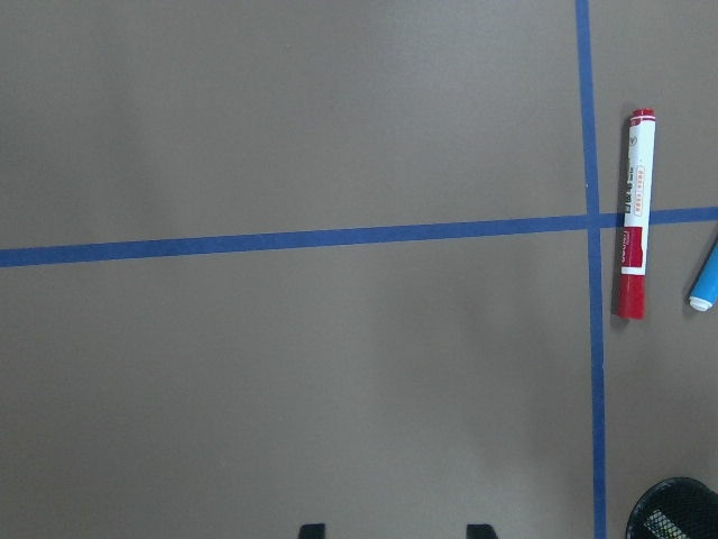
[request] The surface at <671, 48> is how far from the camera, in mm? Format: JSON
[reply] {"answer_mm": 366}
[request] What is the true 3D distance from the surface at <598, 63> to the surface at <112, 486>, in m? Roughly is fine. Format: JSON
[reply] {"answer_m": 0.42}
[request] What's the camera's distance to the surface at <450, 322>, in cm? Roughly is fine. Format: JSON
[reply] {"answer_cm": 35}
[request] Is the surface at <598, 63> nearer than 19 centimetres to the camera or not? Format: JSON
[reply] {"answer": false}
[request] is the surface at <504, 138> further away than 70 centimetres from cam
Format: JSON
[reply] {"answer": false}
